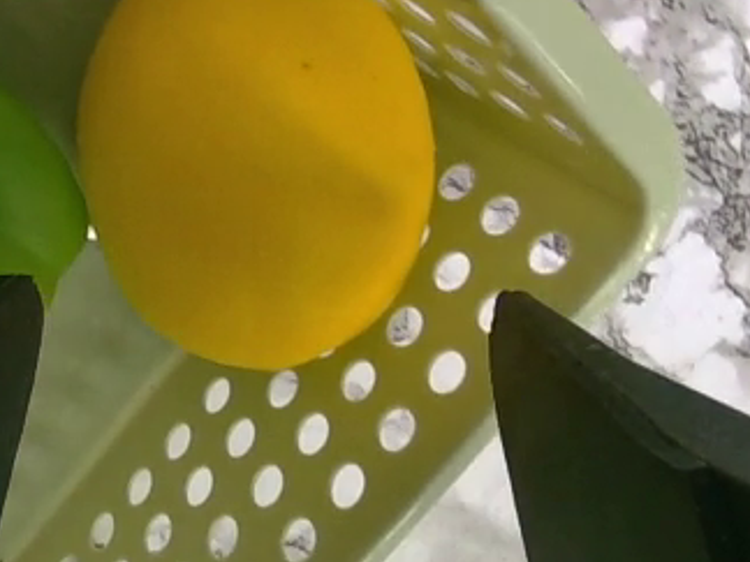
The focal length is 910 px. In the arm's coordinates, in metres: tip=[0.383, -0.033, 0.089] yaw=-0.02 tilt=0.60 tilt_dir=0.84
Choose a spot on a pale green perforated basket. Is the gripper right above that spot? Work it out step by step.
Pale green perforated basket: at (200, 509)
Where the gripper would land: (236, 285)
Gap right in the picture ≈ -0.004 m
Gap up in the picture ≈ -0.066 m
Picture right, in the arm's axes = (cos(yaw), sin(yaw)) = (cos(-0.02), sin(-0.02)) = (1.000, -0.020)
Picture up, in the arm's axes = (-sin(yaw), cos(yaw)) = (0.020, 1.000)
Move = gap right * picture right + gap up * picture up = -0.004 * (1.000, -0.020) + (-0.066) * (0.020, 1.000) = (-0.005, -0.066) m
Goal = tip + move = (0.383, -0.033) + (-0.005, -0.066) = (0.378, -0.099) m
Length of the move = sqrt((-0.005)^2 + (-0.066)^2) = 0.066 m
Lined up (within 0.02 m)? 0.066 >= 0.02, so no
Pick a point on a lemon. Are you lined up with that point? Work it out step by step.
Lemon: at (255, 130)
Where the gripper would land: (236, 285)
Gap right in the picture ≈ 0.004 m
Gap up in the picture ≈ 0.028 m
Picture right, in the arm's axes = (cos(yaw), sin(yaw)) = (cos(-0.02), sin(-0.02)) = (1.000, -0.020)
Picture up, in the arm's axes = (-sin(yaw), cos(yaw)) = (0.020, 1.000)
Move = gap right * picture right + gap up * picture up = 0.004 * (1.000, -0.020) + 0.028 * (0.020, 1.000) = (0.005, 0.028) m
Goal = tip + move = (0.383, -0.033) + (0.005, 0.028) = (0.388, -0.005) m
Length of the move = sqrt(0.005^2 + 0.028^2) = 0.028 m
Lined up (within 0.02 m)? 0.028 >= 0.02, so no
